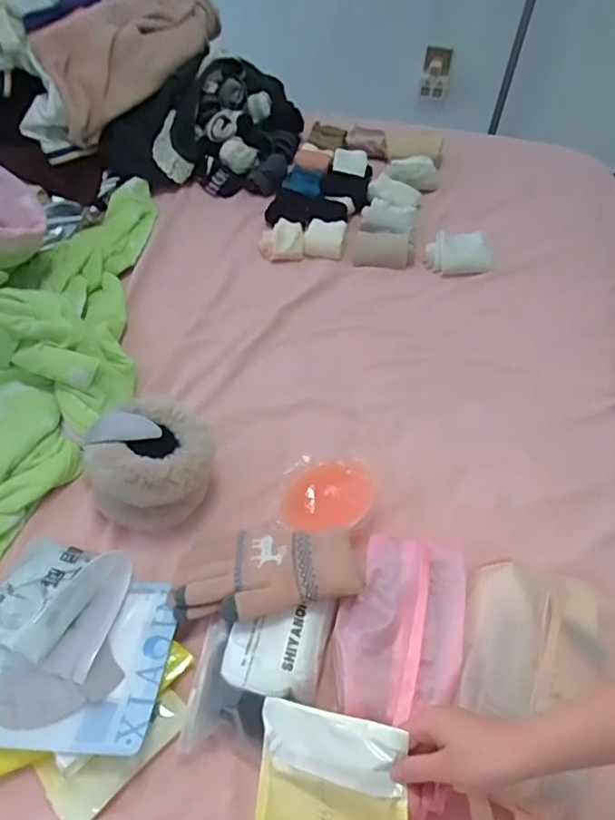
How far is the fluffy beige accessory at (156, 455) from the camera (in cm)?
68.8
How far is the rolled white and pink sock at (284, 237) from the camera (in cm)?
100.6
